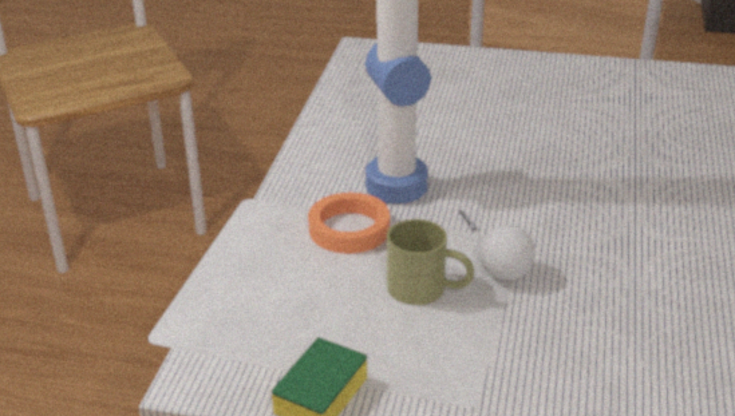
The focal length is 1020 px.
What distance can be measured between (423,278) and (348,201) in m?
0.213

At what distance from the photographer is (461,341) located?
1.146m

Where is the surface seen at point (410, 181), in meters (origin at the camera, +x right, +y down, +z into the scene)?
(0.057, -0.036, 1.361)

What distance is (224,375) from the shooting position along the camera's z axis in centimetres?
110.2

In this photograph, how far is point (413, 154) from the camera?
1.362m

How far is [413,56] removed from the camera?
1.274 meters

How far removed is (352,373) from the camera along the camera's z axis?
1054mm

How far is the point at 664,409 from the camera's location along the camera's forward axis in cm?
105.9

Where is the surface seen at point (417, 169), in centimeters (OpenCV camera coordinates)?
(6.7, -5.3, 138.5)

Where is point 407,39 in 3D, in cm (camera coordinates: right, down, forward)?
(5.0, -20.9, 126.0)

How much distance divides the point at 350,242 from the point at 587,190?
1.153 ft

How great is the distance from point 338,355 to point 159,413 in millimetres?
198

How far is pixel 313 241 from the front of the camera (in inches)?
51.36

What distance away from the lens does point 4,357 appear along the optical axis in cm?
233.0

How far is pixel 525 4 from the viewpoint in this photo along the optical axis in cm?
228.6

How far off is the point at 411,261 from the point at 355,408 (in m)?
0.192
